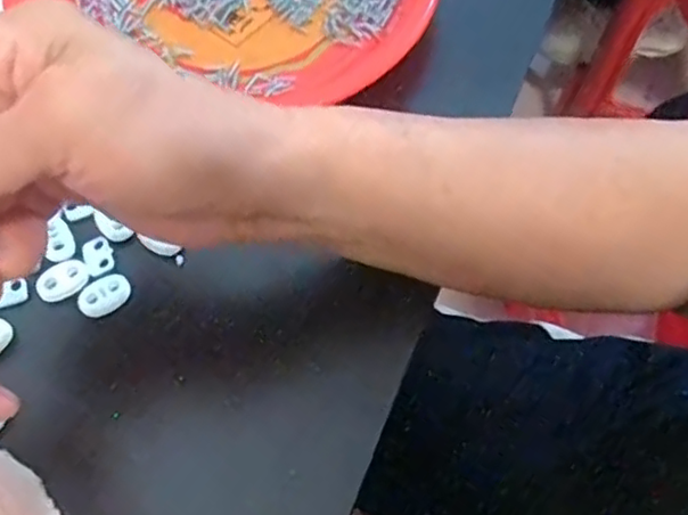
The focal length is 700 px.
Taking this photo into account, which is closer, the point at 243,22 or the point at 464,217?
the point at 464,217

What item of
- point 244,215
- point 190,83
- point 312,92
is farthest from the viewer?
point 312,92

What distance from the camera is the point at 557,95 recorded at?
1.343 m

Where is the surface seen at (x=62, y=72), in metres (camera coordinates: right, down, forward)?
(-0.081, -0.053, 0.202)

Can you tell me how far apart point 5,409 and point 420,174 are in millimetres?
160

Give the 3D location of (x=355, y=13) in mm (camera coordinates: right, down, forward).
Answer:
(7, -135, 389)

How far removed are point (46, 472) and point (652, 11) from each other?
1.163 meters

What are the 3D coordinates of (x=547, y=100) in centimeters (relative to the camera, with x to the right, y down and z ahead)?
(39.3, -30.3, 135.9)

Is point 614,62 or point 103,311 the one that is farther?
point 614,62

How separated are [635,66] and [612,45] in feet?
0.334

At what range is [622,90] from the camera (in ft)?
4.283

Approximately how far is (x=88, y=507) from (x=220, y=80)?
0.217 metres

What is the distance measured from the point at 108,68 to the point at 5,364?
153 millimetres

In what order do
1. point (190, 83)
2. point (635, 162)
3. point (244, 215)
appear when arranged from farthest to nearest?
point (635, 162) → point (244, 215) → point (190, 83)

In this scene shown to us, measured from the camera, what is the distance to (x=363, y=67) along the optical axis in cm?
36.5

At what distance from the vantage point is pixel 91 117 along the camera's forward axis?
0.668ft

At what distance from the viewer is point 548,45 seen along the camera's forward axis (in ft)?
4.105

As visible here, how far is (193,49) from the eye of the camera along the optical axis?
1.242 ft

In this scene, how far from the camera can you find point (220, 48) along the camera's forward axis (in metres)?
0.379

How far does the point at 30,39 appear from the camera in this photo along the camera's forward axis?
0.682 feet

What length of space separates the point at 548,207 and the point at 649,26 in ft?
3.323

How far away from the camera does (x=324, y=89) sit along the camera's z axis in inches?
14.18
